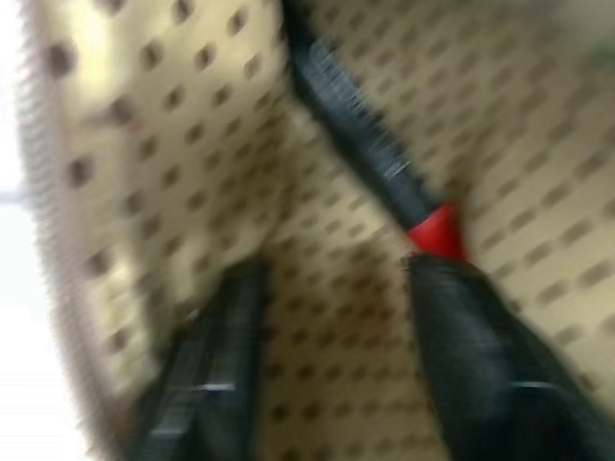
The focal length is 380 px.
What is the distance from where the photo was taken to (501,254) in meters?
0.106

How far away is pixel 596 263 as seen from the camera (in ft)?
0.317

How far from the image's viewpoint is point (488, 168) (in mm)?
120

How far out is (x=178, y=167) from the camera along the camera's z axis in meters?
0.074

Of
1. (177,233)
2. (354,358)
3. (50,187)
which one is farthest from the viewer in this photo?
(354,358)

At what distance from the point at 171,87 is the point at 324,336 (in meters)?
0.075

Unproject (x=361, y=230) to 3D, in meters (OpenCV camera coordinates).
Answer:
(0.020, 0.000, 0.129)

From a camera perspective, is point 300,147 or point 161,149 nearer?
point 161,149

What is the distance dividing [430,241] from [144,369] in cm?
8.1

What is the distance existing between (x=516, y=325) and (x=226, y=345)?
0.051 m

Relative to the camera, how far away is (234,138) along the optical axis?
9.0 cm

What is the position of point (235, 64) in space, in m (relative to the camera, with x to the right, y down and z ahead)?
(-0.015, -0.037, 0.085)

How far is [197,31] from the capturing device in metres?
0.073

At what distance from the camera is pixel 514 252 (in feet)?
0.344

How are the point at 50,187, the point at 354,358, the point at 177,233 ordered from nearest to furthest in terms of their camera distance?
the point at 50,187 → the point at 177,233 → the point at 354,358

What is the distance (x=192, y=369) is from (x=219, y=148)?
0.048 m

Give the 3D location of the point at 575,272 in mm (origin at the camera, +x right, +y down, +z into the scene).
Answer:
(72, 11, 99)

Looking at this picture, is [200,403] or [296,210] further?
[296,210]

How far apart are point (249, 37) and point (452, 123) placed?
75 mm

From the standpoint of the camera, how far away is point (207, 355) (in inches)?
2.53

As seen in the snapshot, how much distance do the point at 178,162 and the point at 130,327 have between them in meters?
0.032

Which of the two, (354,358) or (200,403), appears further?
(354,358)

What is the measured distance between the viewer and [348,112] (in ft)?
0.381
